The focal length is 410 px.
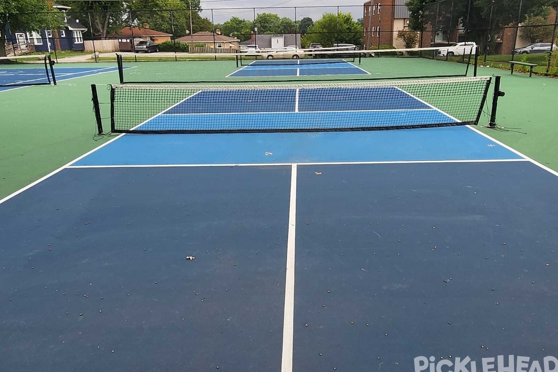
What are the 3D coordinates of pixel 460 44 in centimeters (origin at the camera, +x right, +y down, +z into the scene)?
(1128, -876, 2545)

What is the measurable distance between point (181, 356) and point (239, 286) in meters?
0.82

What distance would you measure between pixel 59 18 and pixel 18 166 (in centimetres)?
3941

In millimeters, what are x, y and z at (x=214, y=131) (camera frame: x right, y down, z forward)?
(-1294, -1100, 8330)

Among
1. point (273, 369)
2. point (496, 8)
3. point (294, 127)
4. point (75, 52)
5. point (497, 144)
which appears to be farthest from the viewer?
point (75, 52)

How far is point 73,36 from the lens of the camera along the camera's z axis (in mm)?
59657

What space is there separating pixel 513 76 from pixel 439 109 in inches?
376

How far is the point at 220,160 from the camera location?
6.55 m

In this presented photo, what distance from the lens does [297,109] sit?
10.8 m

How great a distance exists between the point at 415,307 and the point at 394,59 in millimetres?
30274

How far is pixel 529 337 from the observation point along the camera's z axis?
2679 mm

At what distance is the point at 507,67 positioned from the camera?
2067 cm

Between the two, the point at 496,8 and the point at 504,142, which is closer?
the point at 504,142

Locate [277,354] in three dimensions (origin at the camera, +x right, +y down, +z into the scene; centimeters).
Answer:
(-1, 107, 261)

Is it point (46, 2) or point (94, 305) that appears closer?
point (94, 305)

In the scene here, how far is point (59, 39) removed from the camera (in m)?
57.0

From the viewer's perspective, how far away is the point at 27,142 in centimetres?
781

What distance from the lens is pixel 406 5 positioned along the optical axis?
111 ft

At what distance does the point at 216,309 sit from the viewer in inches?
120

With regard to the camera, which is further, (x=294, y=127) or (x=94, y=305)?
(x=294, y=127)

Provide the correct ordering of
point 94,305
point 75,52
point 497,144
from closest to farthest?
point 94,305 → point 497,144 → point 75,52

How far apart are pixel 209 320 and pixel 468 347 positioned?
1744mm

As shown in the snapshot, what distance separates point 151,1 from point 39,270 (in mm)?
69826
